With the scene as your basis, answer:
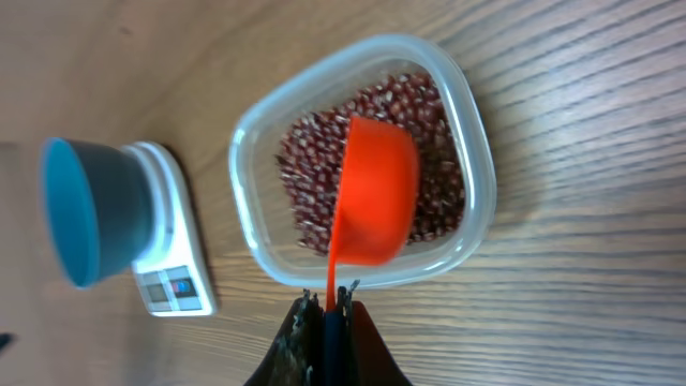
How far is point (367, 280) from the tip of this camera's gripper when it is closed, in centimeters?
8.7

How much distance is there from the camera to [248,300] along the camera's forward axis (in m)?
0.364

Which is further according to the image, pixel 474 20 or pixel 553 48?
pixel 474 20

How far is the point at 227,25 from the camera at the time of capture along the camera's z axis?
1.101ft

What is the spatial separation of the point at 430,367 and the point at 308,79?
209 mm

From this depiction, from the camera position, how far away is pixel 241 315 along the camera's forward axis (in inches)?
14.71

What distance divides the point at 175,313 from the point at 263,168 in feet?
0.981

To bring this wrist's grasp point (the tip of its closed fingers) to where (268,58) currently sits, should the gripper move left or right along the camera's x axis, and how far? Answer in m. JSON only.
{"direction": "left", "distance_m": 0.063}

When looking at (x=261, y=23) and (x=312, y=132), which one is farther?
(x=261, y=23)

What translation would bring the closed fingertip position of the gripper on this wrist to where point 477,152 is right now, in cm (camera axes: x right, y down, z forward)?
(5.6, -5.0, 4.6)

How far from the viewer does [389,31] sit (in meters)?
0.234

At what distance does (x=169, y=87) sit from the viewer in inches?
16.25

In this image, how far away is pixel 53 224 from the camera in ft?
1.393

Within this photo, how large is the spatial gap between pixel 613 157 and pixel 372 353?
17.3 cm

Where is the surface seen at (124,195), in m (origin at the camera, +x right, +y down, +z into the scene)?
(-0.221, 0.004, 0.354)

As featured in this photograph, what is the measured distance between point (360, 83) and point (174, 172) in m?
0.286

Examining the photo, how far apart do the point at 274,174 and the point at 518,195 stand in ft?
0.517

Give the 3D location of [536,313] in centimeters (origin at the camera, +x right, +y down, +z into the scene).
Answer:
(11.3, 7.0, 19.9)

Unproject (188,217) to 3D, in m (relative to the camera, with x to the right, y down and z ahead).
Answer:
(-0.172, 0.029, 0.392)

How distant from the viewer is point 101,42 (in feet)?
1.717

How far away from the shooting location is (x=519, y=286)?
0.664 feet

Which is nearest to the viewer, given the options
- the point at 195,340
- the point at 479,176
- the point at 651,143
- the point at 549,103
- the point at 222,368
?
the point at 479,176

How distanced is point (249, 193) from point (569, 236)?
19.1 cm

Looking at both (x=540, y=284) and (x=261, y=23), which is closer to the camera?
(x=540, y=284)

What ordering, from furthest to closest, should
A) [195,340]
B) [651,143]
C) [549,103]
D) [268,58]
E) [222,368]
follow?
[195,340] > [222,368] > [268,58] > [549,103] > [651,143]

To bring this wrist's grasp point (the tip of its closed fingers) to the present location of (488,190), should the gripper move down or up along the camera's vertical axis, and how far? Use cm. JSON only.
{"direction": "up", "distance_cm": 3.5}

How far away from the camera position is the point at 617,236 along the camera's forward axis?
0.172 metres
